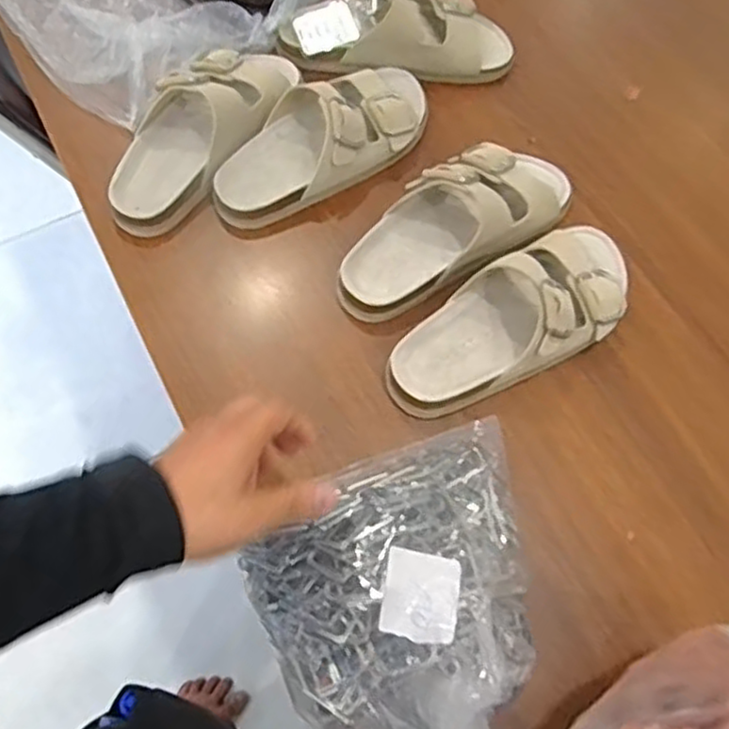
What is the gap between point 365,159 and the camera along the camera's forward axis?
0.662 m

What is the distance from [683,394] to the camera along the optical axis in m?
0.614

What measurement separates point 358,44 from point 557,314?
368 millimetres

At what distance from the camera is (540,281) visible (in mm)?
569

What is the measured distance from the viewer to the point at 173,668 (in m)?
1.139

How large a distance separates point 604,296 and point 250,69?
15.88 inches

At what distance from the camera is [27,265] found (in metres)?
1.390

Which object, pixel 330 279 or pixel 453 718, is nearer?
pixel 453 718

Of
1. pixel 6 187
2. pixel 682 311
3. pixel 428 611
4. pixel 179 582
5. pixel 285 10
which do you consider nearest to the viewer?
pixel 428 611

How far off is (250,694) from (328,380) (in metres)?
0.745

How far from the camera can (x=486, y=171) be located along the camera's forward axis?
64.3cm

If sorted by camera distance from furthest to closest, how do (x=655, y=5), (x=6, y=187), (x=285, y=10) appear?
(x=6, y=187), (x=655, y=5), (x=285, y=10)

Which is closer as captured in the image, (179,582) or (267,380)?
(267,380)

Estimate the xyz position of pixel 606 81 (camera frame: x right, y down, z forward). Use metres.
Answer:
(0.252, -0.297, 0.747)

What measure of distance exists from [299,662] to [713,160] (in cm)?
60.9

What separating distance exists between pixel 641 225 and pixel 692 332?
0.115 metres

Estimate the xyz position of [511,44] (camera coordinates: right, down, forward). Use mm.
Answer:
(156, -340, 749)

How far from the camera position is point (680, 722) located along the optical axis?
0.377 metres

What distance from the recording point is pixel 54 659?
1106 millimetres

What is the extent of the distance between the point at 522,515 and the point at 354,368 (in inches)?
7.04

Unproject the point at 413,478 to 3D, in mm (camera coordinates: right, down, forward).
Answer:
(36, 84, 539)

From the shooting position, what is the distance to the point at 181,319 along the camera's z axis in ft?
2.022

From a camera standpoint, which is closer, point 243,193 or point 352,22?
point 243,193
